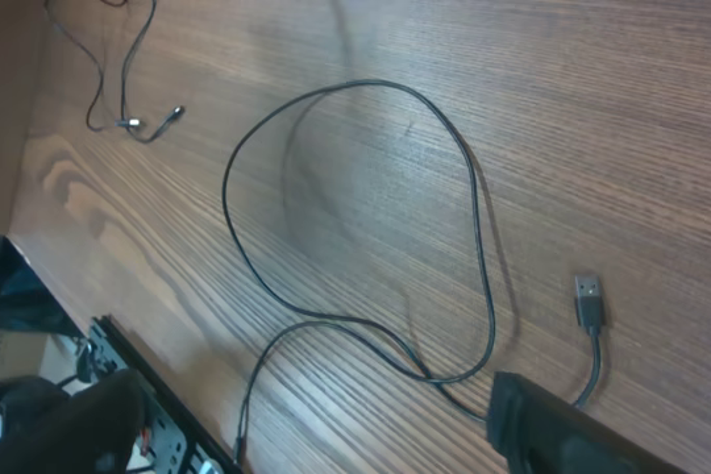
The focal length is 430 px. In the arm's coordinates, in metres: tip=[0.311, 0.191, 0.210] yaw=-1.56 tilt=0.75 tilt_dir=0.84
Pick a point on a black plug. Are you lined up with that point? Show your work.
Black plug: at (590, 298)
Going straight down, the gripper lands at: (514, 304)
Gap right in the image ≈ 0.043 m
Gap up in the image ≈ 0.007 m
Image right, in the arm's axes = (cos(yaw), sin(yaw)) = (cos(-1.56), sin(-1.56)) = (0.011, -1.000)
Image up, in the arm's axes = (-sin(yaw), cos(yaw)) = (1.000, 0.011)
Move = gap right * image right + gap up * image up = 0.043 * (0.011, -1.000) + 0.007 * (1.000, 0.011) = (0.007, -0.043) m
New position = tip + move = (0.311, 0.191) + (0.007, -0.043) = (0.318, 0.148) m
Length of the move = sqrt(0.007^2 + (-0.043)^2) = 0.044 m
Lined up (within 0.02 m)? 0.044 >= 0.02, so no
